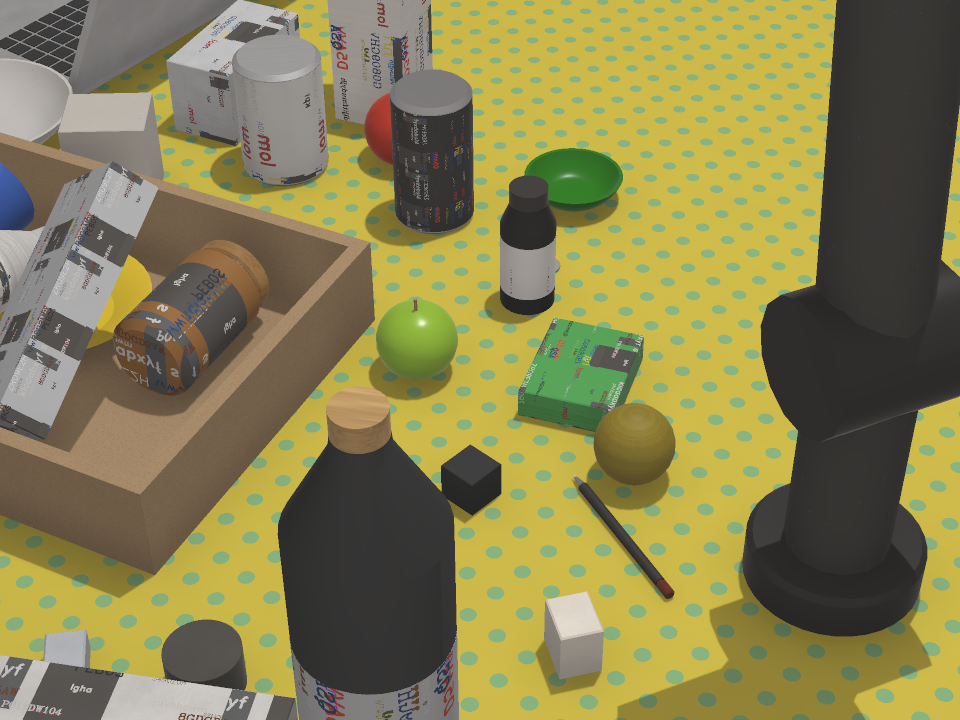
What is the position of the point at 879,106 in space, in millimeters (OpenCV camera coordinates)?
(208, -132, 916)

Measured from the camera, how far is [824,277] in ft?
3.283

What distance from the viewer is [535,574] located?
1.167 meters

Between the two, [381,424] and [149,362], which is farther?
[149,362]

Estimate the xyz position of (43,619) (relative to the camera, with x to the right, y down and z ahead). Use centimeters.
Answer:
(-28.2, 16.8, 114.0)

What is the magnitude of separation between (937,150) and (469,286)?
21.10 inches

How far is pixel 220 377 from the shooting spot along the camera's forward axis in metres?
1.318

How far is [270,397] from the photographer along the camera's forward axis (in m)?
1.248

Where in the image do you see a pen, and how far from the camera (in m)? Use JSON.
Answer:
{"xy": [625, 539], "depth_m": 1.181}

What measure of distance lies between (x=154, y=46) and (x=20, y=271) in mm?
434

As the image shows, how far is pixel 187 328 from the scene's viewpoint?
1269 mm

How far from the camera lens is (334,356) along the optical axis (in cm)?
132.5

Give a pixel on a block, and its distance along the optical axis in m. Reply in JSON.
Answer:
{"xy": [471, 479], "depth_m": 1.194}

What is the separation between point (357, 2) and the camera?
150.7 cm

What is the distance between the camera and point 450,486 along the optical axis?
1.210 meters

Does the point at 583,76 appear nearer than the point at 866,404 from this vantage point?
No

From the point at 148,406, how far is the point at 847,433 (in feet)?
1.720

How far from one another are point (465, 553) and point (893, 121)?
0.430 m
